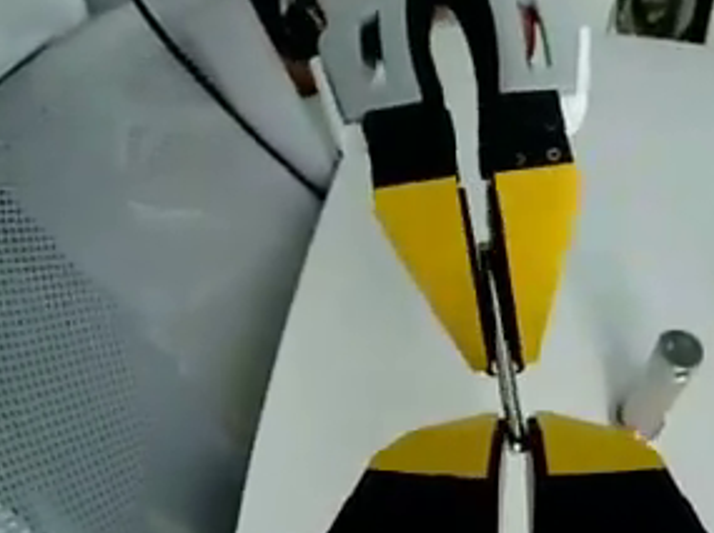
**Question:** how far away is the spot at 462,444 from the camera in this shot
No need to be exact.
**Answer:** About 0.10 meters from the camera.

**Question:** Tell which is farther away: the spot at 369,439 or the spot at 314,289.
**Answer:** That's the spot at 314,289.

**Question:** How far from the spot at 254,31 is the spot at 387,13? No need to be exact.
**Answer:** Somewhere around 0.20 meters.

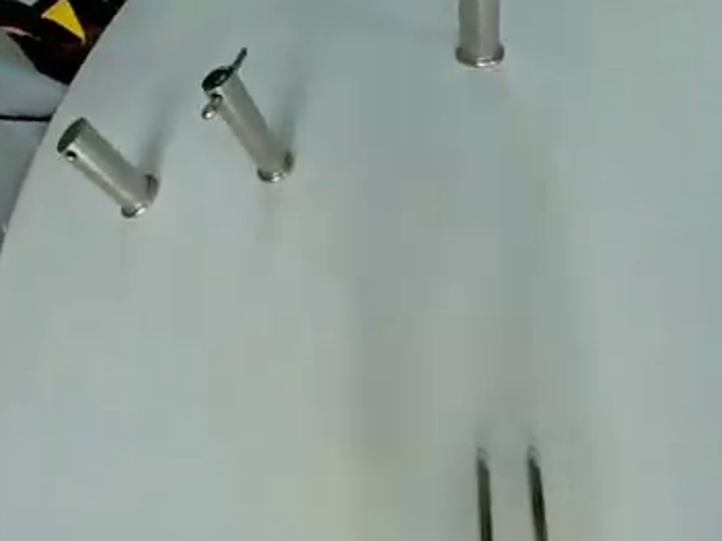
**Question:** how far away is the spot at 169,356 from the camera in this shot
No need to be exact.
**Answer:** About 0.18 meters from the camera.

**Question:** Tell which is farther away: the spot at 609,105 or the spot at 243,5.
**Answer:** That's the spot at 243,5.

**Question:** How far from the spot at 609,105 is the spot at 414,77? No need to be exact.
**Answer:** Somewhere around 0.10 meters.

